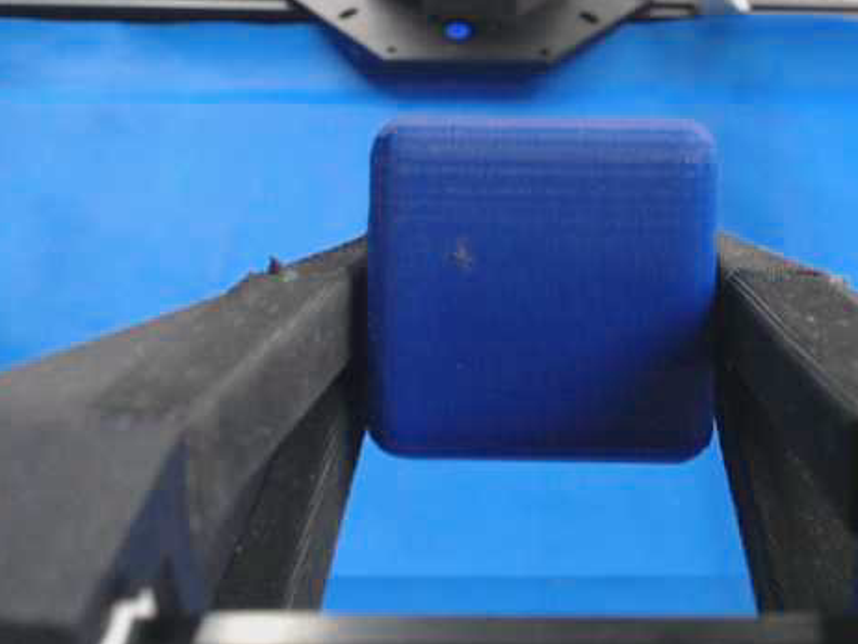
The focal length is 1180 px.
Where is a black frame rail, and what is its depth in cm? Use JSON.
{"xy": [156, 4], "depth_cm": 63.0}
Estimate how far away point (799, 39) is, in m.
0.630
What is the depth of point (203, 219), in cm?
54.4
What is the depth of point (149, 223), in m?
0.542
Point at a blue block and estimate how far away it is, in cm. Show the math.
Location: (543, 286)
Opposite edges: (369, 287), (714, 292)
Size in the image = √((714 - 369)² + (292 - 287)²) = 345 px
Real size ≈ 4.2 cm
Distance = focal length · real size / size in the image = 1180 · 4.2 / 345 = 14.4 cm
